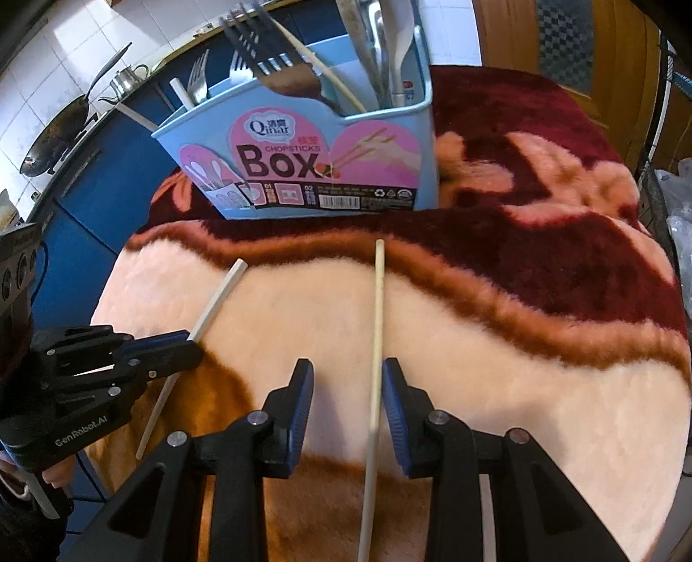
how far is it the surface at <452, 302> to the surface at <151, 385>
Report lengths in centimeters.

21 centimetres.

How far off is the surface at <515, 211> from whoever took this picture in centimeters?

14 centimetres.

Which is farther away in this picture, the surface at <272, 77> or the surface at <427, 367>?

The surface at <427, 367>.

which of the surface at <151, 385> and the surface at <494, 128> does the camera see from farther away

The surface at <494, 128>.

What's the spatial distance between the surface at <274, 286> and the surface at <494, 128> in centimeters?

22 centimetres.

